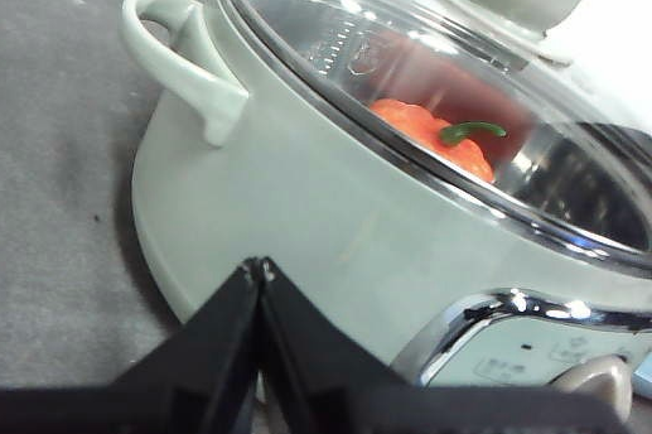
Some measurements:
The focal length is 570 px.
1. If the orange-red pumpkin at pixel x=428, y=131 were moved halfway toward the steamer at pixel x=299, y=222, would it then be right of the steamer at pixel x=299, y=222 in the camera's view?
yes
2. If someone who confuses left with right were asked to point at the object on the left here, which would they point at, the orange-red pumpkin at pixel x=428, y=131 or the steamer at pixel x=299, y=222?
the orange-red pumpkin
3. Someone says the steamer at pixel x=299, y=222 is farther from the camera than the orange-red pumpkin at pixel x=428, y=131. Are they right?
no
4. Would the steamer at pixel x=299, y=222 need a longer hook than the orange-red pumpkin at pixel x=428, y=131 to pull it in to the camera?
no
